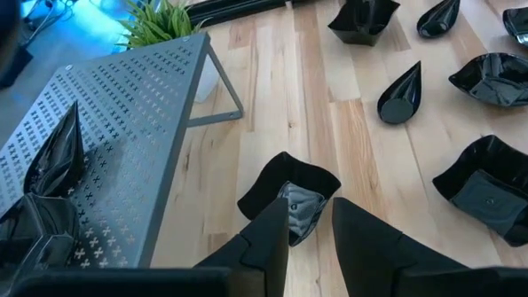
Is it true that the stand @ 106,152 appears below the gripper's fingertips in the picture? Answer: No.
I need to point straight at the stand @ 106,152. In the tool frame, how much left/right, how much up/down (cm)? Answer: It's 17.3 cm to the left and 2.4 cm down.
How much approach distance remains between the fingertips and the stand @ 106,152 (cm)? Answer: The stand @ 106,152: 14.9 cm.
